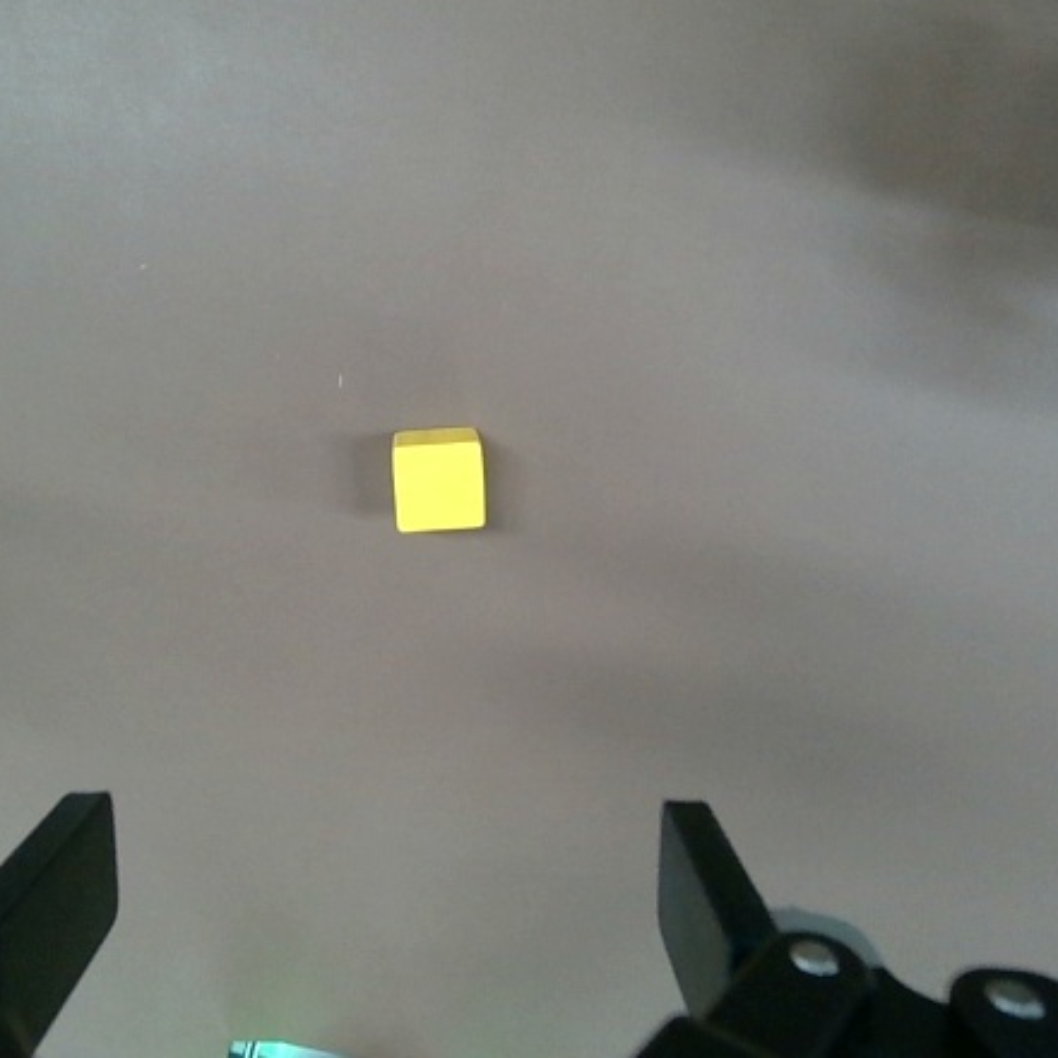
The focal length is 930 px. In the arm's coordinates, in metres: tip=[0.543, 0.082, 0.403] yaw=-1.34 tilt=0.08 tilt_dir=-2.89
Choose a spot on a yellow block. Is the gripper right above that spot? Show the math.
Yellow block: pixel (438, 462)
Where the gripper would land: (430, 463)
Gap right in the picture ~ 0.005 m
Gap up in the picture ~ 0.000 m
Picture right, in the arm's axes = (cos(yaw), sin(yaw)) = (cos(-1.34), sin(-1.34)) = (0.229, -0.973)
Picture up, in the arm's axes = (-sin(yaw), cos(yaw)) = (0.973, 0.229)
Move = gap right * picture right + gap up * picture up = 0.005 * (0.229, -0.973) + 0.000 * (0.973, 0.229) = (0.001, -0.005) m
Goal = tip + move = (0.543, 0.082) + (0.001, -0.005) = (0.544, 0.077) m
Distance to move = sqrt(0.001**2 + (-0.005)**2) = 0.005 m
Lined up (within 0.02 m)? 0.005 < 0.02, so yes
